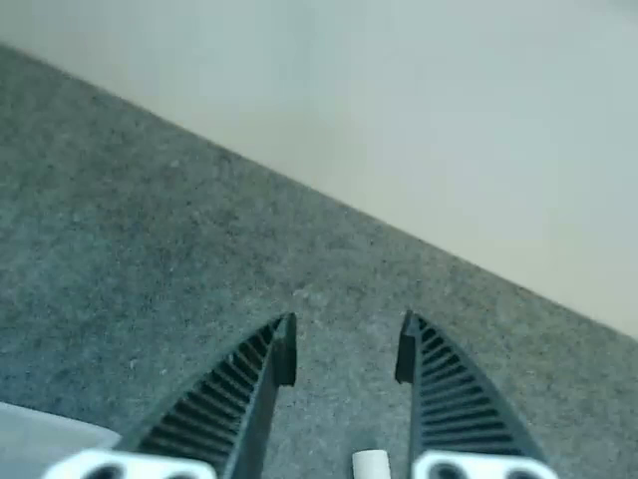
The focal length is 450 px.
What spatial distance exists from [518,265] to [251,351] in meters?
0.289

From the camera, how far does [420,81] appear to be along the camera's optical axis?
275 mm

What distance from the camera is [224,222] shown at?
0.341 metres

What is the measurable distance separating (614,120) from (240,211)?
0.824 feet

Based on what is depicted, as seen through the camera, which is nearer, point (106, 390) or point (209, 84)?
point (106, 390)

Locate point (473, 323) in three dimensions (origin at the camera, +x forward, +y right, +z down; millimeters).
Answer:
(329, 104, 61)

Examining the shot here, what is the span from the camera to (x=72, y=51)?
1.271ft

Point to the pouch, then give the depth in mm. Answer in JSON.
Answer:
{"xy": [46, 430], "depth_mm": 237}

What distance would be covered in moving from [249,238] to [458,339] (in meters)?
0.168

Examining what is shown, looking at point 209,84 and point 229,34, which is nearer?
point 229,34

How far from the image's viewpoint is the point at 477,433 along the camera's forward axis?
3.29 inches

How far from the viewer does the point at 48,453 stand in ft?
0.760

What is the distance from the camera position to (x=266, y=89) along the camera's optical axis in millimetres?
329

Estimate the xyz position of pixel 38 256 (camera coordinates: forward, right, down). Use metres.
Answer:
(0.300, -0.194, 0.011)

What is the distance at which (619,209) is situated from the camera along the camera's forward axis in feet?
0.917

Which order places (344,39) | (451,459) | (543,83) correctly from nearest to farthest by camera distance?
(451,459) → (543,83) → (344,39)

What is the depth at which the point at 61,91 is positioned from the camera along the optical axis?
0.391m

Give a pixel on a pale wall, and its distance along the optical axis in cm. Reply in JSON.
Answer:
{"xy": [448, 120], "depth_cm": 28.6}
